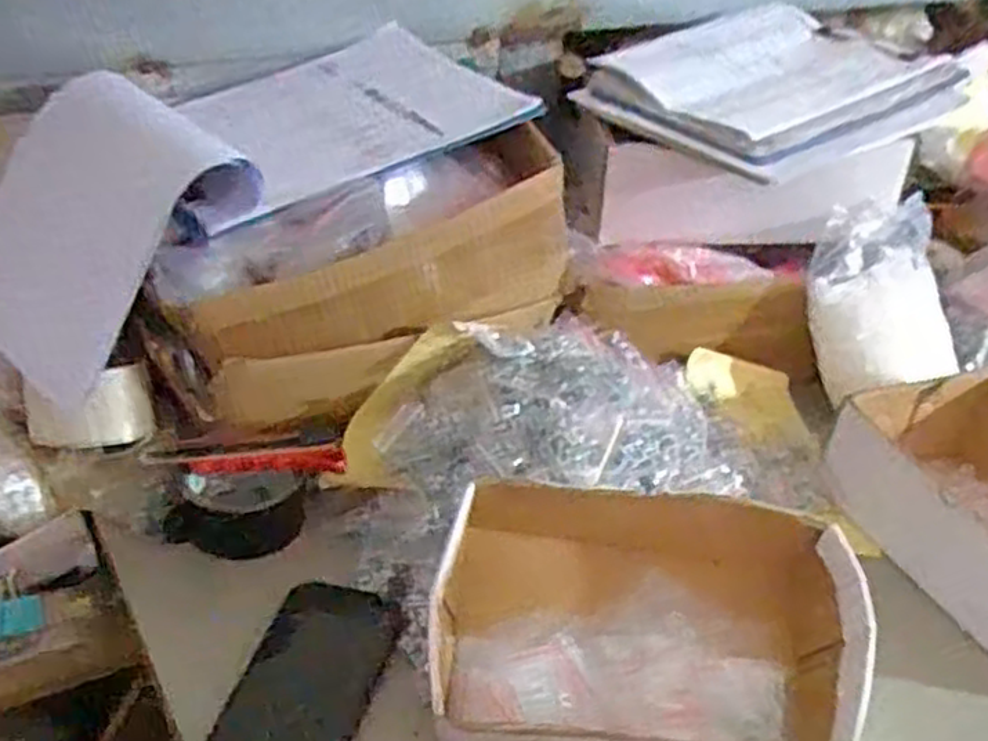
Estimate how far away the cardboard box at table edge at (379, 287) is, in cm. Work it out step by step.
Edges: (155, 375), (566, 216)
Actual size ≈ 34.5 cm
Apparent size = sqrt((566 - 155)^2 + (375 - 216)^2) = 441 px
Focal length ≈ 910 px
Depth = focal length * actual size / apparent size = 910 * 34.5 / 441 = 71.2 cm
